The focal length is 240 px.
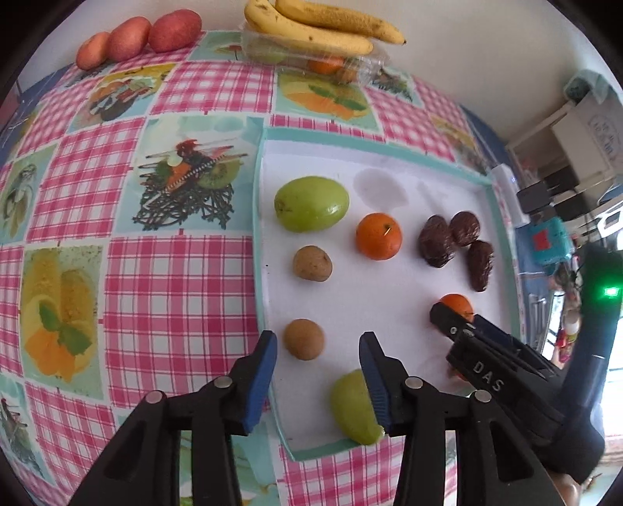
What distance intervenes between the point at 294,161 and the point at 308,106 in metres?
0.08

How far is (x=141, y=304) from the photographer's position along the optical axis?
0.13m

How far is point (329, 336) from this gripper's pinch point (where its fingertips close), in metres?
0.04

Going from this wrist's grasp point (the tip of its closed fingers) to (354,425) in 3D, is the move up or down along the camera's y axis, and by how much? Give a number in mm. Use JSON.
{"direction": "down", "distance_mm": 55}

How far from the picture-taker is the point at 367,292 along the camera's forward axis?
0.18 meters

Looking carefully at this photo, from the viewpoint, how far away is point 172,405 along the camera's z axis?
0.210 feet

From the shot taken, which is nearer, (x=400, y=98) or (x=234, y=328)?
(x=234, y=328)

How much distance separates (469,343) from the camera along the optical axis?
0.10 metres

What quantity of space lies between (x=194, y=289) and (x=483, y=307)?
0.29m

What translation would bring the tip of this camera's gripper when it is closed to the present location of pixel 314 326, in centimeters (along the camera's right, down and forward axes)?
(-0.1, -0.3, 1.4)

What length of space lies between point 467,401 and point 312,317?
0.11m

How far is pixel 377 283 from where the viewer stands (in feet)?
0.60

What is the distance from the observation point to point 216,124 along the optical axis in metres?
0.17

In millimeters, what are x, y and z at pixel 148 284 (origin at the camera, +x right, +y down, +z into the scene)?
(-113, 7, 132)

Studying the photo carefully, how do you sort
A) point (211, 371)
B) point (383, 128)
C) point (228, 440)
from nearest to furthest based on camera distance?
point (228, 440) → point (211, 371) → point (383, 128)

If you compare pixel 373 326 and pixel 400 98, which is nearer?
pixel 373 326

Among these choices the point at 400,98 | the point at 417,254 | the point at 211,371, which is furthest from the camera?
the point at 400,98

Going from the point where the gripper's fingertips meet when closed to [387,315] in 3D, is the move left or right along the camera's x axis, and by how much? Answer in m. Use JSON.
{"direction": "right", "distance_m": 0.056}

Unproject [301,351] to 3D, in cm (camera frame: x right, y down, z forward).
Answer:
(-0.9, 4.6, 13.8)

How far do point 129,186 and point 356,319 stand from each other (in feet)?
0.68

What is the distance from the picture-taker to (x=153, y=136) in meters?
0.15

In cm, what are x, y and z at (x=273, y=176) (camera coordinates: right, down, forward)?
(-3.3, -7.5, 17.3)

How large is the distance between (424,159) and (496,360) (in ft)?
0.65

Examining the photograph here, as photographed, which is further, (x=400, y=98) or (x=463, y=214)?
(x=400, y=98)

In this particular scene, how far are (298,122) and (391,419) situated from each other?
230 mm

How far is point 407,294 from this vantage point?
0.19 meters

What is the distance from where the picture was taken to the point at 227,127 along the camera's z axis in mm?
170
